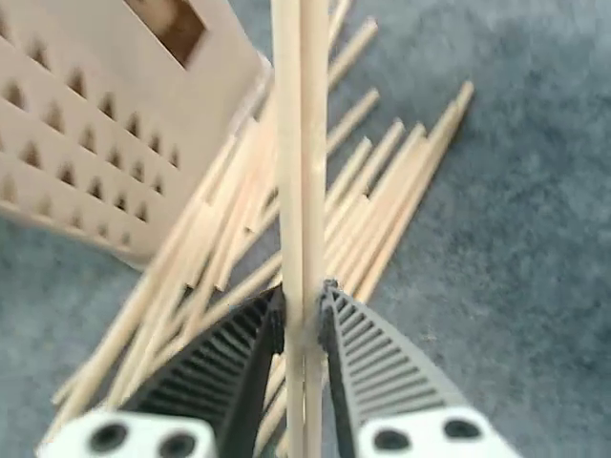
When the surface at [53, 342] and the surface at [466, 95] are compared by distance to the camera, the closer is the surface at [466, 95].
When the surface at [345, 168] and the surface at [516, 309] are compared by distance to the camera, the closer is the surface at [516, 309].
When the surface at [80, 178] and the surface at [570, 48] are compared by distance to the camera, the closer is the surface at [80, 178].
The camera sees the surface at [115, 130] at a depth of 6.8 inches.
The real-world distance between the surface at [53, 342] and the surface at [345, 168] is approximately 7.6 inches.
